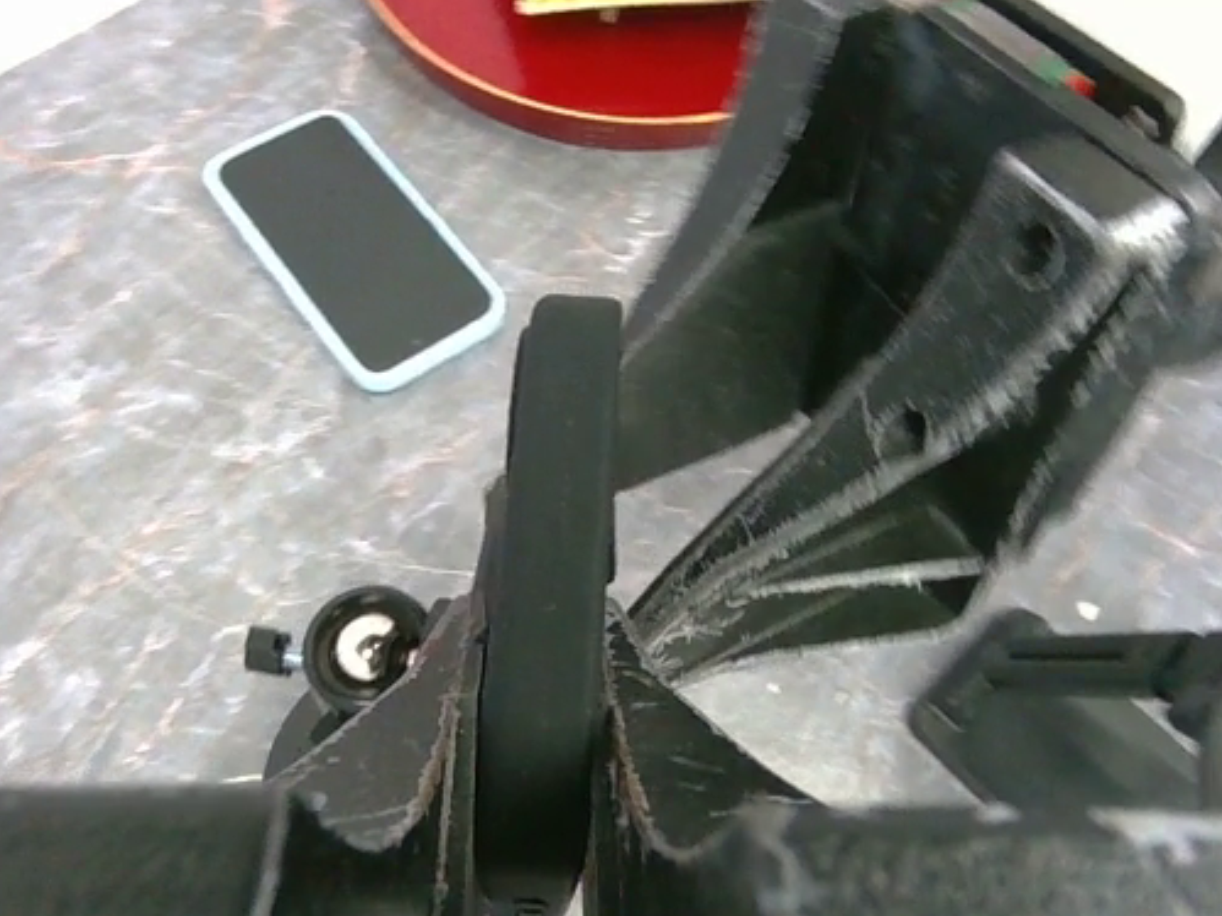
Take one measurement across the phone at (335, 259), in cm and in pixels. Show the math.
Physical size ≈ 7.9 cm
Opposite edges: (289, 297), (417, 194)
Size in pixels = √((417 − 289)² + (297 − 194)²) = 164 px
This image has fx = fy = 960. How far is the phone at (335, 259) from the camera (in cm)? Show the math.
Depth = focal length × physical size ÷ size in pixels = 960 × 7.9 ÷ 164 = 46.2 cm
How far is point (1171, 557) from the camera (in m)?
0.397
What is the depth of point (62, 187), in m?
0.456
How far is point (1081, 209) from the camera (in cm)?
11.6
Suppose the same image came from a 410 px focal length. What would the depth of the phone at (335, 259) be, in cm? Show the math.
Depth = focal length × physical size ÷ size in pixels = 410 × 7.9 ÷ 164 = 19.8 cm
